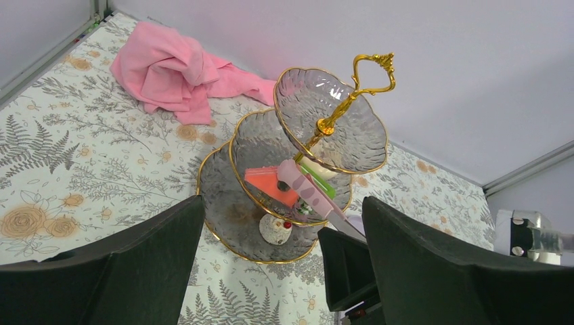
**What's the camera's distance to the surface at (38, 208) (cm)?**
37.5 centimetres.

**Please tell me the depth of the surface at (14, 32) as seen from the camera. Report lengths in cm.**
46.1 centimetres.

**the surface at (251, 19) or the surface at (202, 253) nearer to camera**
The surface at (202, 253).

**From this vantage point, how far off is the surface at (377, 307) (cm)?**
21.3 centimetres.

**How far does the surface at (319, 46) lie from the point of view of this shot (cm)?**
65.2 centimetres.

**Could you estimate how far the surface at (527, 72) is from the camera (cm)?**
63.5 centimetres.

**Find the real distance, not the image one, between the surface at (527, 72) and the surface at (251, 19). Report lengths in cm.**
61.8 centimetres.

